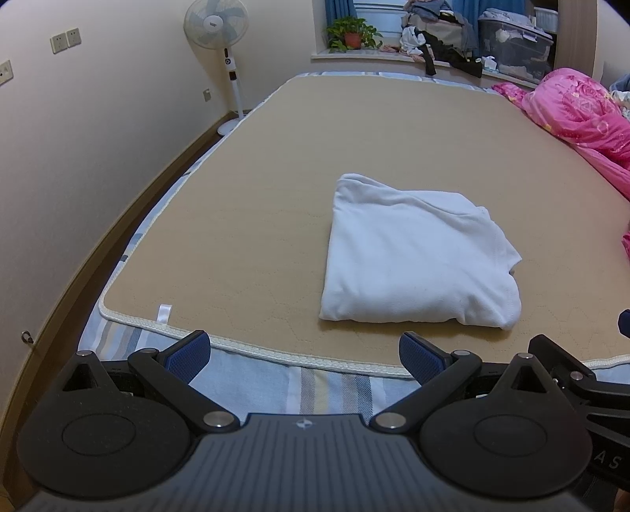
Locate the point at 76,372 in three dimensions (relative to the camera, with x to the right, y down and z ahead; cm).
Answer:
(-7.6, 3.6, 6.8)

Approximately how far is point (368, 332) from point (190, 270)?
298 millimetres

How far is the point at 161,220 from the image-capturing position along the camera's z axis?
56.6 cm

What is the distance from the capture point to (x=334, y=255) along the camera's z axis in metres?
0.410

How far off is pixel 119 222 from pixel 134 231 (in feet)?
0.318

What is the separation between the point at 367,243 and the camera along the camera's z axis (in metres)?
0.427

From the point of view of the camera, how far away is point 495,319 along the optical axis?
1.060 feet

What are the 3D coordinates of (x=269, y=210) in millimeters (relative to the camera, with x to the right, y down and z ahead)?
(-71, -101, 545)

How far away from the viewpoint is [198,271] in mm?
454

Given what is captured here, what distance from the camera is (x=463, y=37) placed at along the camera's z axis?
58.33 inches

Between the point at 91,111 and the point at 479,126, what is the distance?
1.656m

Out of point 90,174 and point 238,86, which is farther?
point 238,86

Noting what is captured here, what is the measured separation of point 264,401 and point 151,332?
0.200 meters

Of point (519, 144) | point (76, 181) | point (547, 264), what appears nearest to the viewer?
point (547, 264)

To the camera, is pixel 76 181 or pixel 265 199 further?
pixel 76 181

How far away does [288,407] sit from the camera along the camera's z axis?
30.7 cm

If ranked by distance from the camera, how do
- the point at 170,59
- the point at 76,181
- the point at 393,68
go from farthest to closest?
the point at 393,68 > the point at 170,59 > the point at 76,181

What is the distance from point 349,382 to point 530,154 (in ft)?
2.978

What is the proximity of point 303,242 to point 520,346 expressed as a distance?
0.375m

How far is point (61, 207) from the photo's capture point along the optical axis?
92.4 centimetres

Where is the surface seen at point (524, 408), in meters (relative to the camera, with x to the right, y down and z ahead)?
(0.054, 0.036, 0.051)

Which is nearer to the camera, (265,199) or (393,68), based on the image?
(265,199)

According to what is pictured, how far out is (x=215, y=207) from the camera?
569 mm
